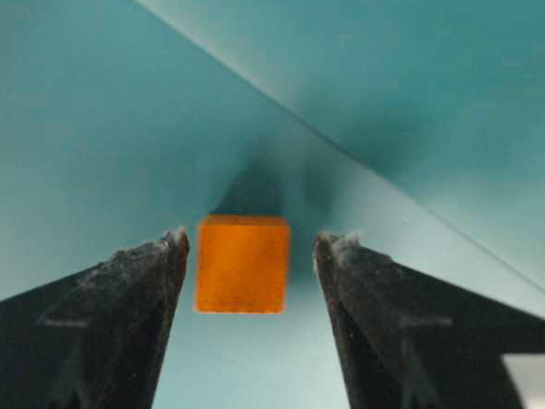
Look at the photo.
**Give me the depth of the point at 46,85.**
~19.3 centimetres

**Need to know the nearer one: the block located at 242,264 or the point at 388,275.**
The point at 388,275

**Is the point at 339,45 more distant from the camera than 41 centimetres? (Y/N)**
N

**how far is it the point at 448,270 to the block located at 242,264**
~7.8 centimetres

